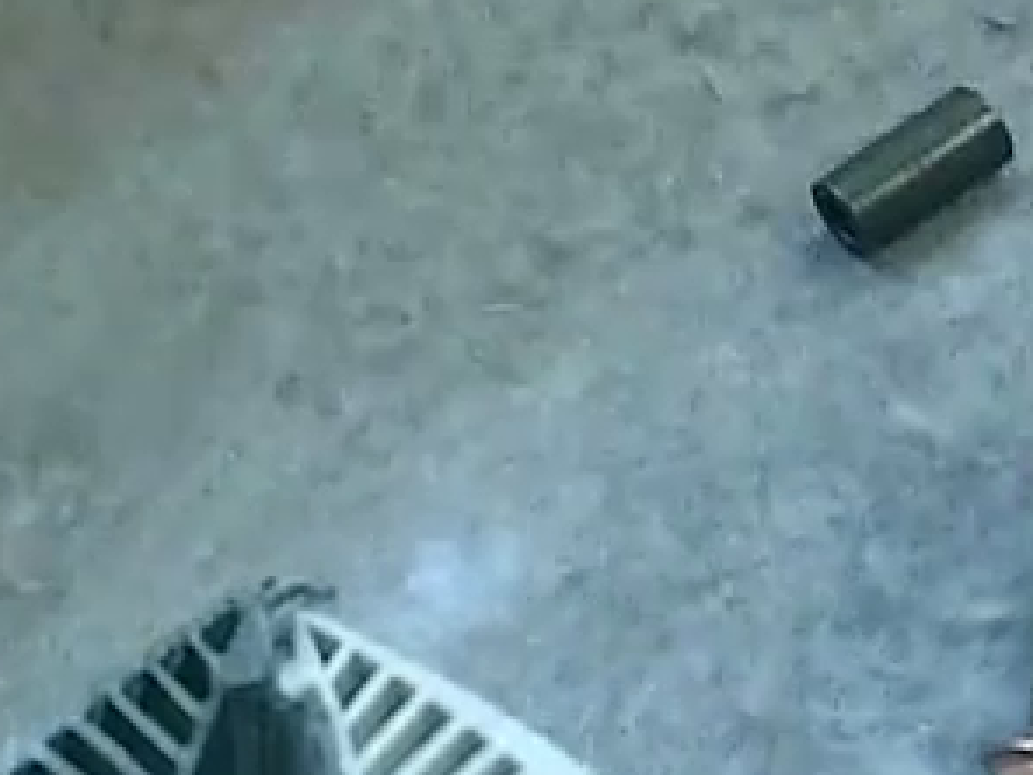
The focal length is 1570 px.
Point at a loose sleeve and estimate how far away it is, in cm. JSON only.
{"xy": [912, 169], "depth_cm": 29.8}
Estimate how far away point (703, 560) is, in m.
0.29
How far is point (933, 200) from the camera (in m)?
0.30
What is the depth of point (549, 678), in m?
0.29
